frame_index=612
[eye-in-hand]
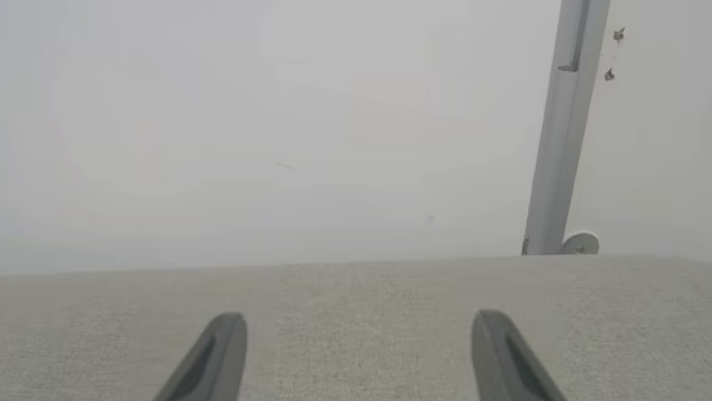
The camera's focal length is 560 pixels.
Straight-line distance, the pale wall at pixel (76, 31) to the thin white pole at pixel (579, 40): 46.4 cm.
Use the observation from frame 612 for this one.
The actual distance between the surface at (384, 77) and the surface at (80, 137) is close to 28.7 cm.
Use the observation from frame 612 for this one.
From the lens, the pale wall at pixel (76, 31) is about 47.3 cm away.
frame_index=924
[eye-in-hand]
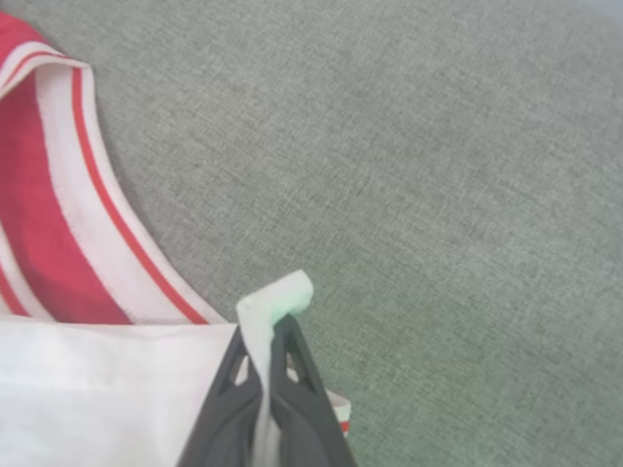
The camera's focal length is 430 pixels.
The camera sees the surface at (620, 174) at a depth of 18.2 cm.
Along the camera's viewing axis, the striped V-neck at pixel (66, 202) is 14.1 cm out.
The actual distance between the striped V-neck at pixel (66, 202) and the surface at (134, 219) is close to 2.5 cm.
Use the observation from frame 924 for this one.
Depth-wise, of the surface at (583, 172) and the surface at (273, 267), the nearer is the surface at (273, 267).
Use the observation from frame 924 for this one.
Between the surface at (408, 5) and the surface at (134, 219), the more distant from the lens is the surface at (408, 5).
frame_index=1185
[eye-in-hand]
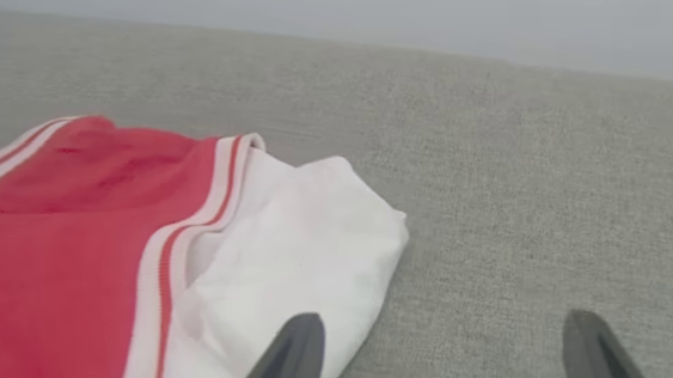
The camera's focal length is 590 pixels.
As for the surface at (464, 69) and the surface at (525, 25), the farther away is the surface at (525, 25).
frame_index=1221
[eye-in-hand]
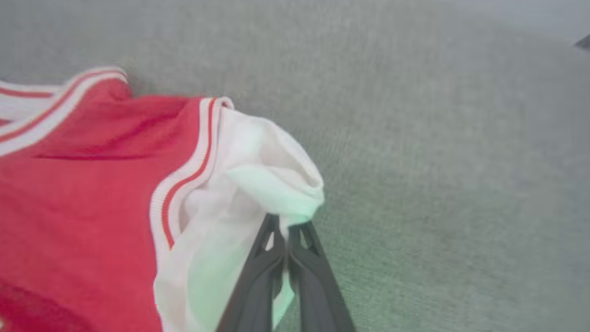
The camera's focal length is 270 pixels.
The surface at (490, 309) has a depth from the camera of 14.0 cm.
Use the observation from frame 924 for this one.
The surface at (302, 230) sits 15.3 cm from the camera.
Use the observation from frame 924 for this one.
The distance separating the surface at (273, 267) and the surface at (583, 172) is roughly 12.7 cm.
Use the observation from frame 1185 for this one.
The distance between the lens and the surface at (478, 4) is 46.0 cm.
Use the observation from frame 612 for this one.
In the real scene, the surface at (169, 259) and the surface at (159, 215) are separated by 5.2 cm, point to point.
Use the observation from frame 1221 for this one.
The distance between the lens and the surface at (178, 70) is 15.1 cm.
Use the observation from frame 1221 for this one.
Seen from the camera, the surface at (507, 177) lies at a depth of 15.6 cm.
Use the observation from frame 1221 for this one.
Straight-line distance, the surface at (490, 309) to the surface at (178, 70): 20.8 cm.
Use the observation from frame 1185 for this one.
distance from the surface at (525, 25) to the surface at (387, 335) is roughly 35.6 cm
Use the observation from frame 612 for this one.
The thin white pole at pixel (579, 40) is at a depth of 55.7 cm.
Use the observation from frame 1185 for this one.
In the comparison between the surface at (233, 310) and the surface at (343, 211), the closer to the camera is the surface at (233, 310).
